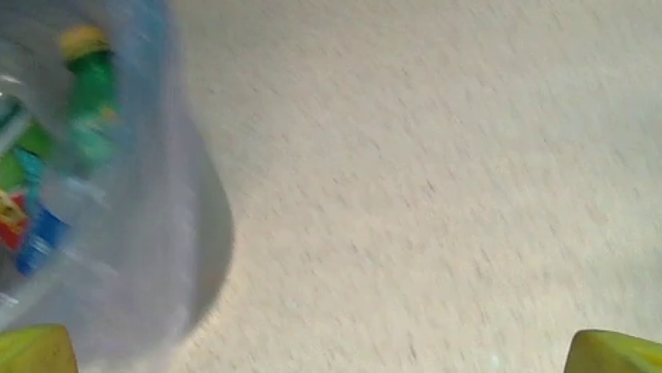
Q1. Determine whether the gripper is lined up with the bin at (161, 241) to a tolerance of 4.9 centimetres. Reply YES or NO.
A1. NO

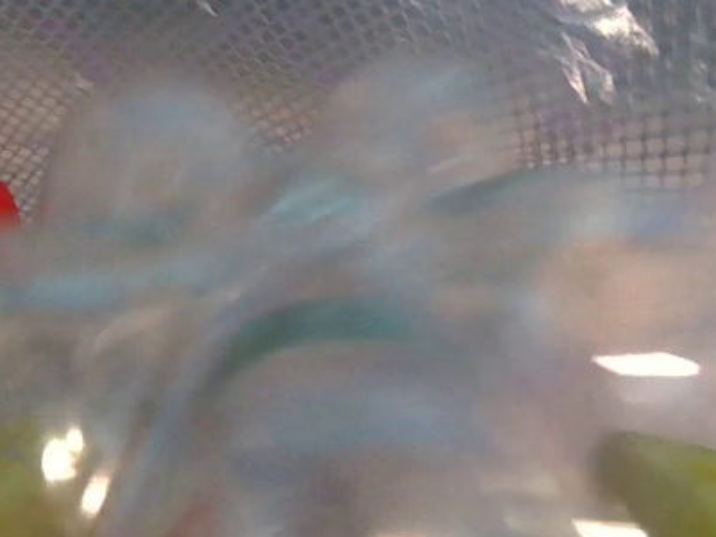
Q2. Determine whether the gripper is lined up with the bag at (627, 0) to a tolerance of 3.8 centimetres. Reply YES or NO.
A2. NO

